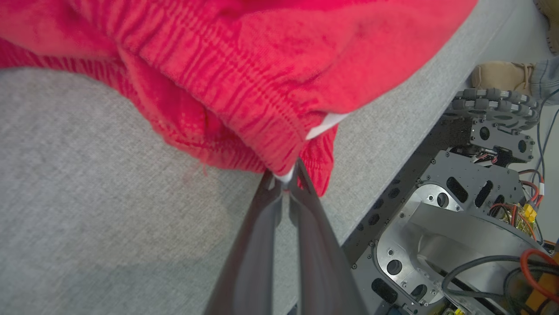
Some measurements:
> What's the camera depth reading for the cushion at (87, 244)? Give it in cm. A rough figure will do.
It's 9cm away.
> Depth ordering question: the spot at (162, 269) in front of the spot at (362, 114) relative to the camera?
Yes
> Would the spot at (140, 244) be more than 20cm from the camera in this shot?
No
> Tell me the distance from the viewpoint to the spot at (206, 198). Give it in cm. A rough figure will do.
Estimated at 10cm.
> Please tell me whether the spot at (139, 215) or the spot at (332, 206) is farther from the camera.
The spot at (332, 206) lies farther out.
